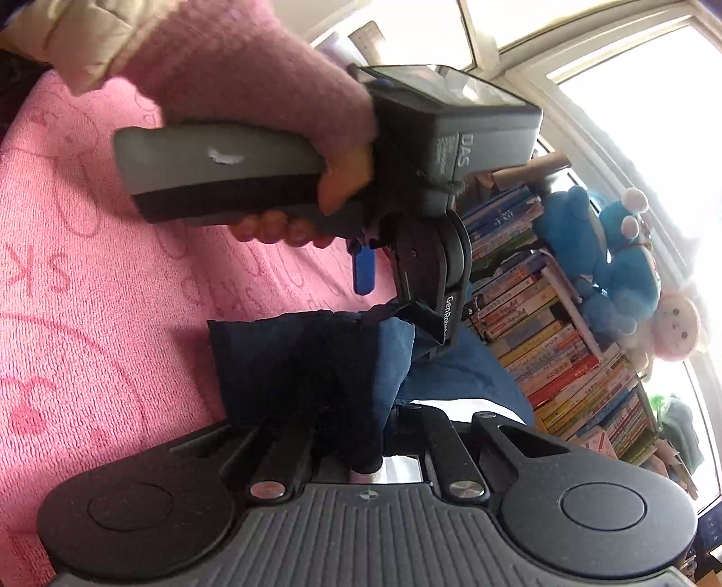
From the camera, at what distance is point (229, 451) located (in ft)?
0.223

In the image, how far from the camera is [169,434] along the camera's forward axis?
0.087 metres

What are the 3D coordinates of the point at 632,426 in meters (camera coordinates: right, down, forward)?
(0.520, 0.228, 0.489)

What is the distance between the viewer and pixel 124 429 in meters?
0.074

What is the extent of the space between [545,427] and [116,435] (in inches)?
25.99

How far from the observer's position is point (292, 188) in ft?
0.398

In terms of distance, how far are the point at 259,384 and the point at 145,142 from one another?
0.306ft

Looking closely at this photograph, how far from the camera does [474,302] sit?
1.915 ft

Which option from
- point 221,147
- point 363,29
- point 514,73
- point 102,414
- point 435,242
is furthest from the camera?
point 514,73

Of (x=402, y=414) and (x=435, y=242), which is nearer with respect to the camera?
(x=402, y=414)

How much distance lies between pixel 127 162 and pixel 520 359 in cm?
61.6

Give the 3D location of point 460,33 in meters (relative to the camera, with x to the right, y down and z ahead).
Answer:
(0.231, -0.704, 0.621)

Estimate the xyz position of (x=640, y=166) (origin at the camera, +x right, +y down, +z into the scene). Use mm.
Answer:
(682, -363, 586)

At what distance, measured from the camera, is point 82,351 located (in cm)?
7.3

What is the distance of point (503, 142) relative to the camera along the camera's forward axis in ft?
0.359

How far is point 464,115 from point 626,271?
58.9 centimetres

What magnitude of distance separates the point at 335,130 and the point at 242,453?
0.101 m

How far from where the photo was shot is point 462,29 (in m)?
0.608

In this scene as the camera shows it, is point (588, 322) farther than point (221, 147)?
Yes

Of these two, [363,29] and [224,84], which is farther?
[363,29]

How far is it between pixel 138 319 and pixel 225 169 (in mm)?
60

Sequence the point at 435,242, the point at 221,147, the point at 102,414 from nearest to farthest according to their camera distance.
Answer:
the point at 102,414 < the point at 221,147 < the point at 435,242

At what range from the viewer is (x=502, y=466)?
68 mm
